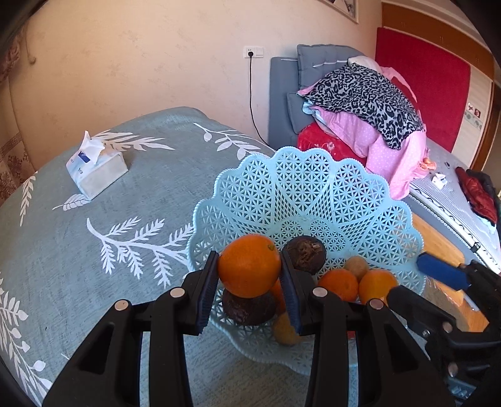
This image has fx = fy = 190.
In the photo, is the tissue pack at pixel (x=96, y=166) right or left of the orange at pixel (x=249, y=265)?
Left.

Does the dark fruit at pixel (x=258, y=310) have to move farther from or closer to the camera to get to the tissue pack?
Farther.

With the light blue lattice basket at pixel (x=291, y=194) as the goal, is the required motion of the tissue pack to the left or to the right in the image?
Right.

